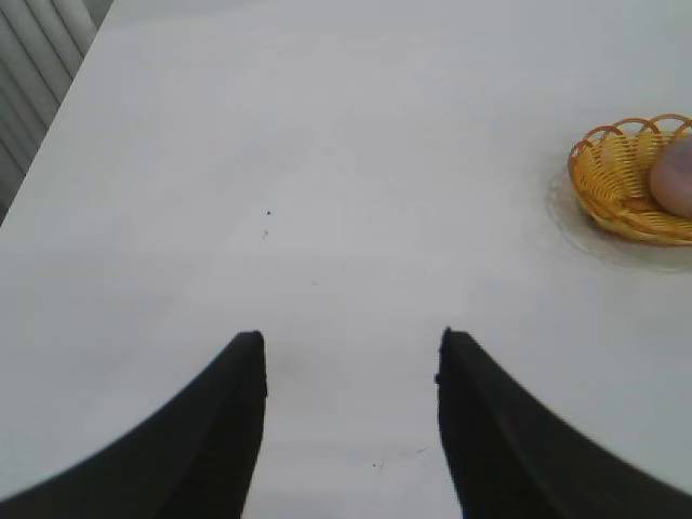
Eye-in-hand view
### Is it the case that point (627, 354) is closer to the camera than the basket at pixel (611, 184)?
yep

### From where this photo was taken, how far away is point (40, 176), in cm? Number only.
46.3

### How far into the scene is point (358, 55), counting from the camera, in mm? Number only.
563

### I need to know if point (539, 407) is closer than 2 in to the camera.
nope

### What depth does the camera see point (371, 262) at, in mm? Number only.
416

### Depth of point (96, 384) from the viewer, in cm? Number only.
35.8

